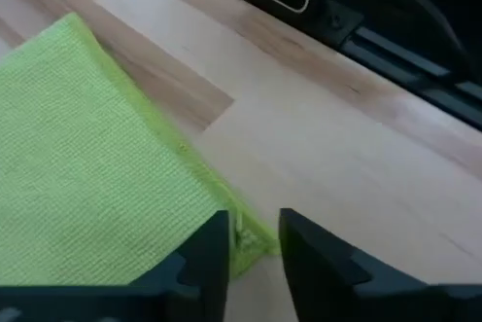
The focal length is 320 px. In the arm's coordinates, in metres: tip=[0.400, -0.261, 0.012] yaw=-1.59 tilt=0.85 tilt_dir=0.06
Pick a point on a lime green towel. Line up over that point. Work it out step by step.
Lime green towel: pixel (63, 188)
Where the gripper would land: (253, 232)
Offset right in the image ≈ -0.077 m
Offset up in the image ≈ 0.020 m
Image right, in the arm's axes = (cos(yaw), sin(yaw)) = (cos(-1.59), sin(-1.59)) = (-0.019, -1.000)
Image up, in the arm's axes = (-sin(yaw), cos(yaw)) = (1.000, -0.019)
Move = offset right × image right + offset up × image up = -0.077 × (-0.019, -1.000) + 0.020 × (1.000, -0.019) = (0.021, 0.077) m
Target = tip + move = (0.400, -0.261) + (0.021, 0.077) = (0.421, -0.184) m
Distance to move = √(0.021² + 0.077²) = 0.080 m
Already lined up (within 0.02 m)? 0.080 ≥ 0.02, so no
